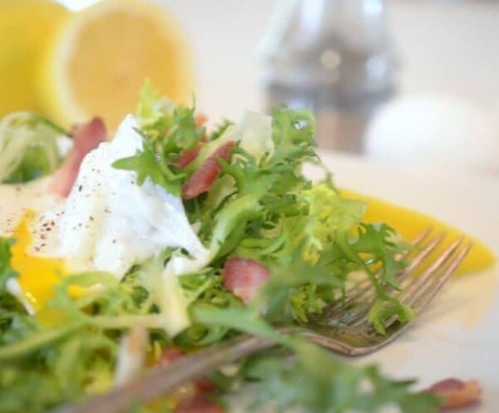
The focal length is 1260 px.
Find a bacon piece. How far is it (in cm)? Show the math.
Location: (77, 154)
Opposite edges: (55, 193), (99, 118)
Apparent size = √((99 − 55)² + (193 − 118)²) = 87 px
Actual size ≈ 3.0 cm
Depth = focal length × actual size ÷ apparent size = 1260 × 3.0 ÷ 87 = 43.4 cm
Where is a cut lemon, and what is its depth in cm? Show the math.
Location: (421, 223)
Opposite edges: (341, 191), (492, 263)
Apparent size = √((492 − 341)² + (263 − 191)²) = 167 px
Actual size ≈ 5.7 cm
Depth = focal length × actual size ÷ apparent size = 1260 × 5.7 ÷ 167 = 43.0 cm
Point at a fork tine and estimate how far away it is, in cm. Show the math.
Location: (370, 297)
Opposite edges: (343, 323), (444, 237)
Apparent size = √((444 − 343)² + (323 − 237)²) = 133 px
Actual size ≈ 4.0 cm
Depth = focal length × actual size ÷ apparent size = 1260 × 4.0 ÷ 133 = 37.9 cm
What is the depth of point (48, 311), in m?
0.343
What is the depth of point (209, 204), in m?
0.378
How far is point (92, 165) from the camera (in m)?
0.383
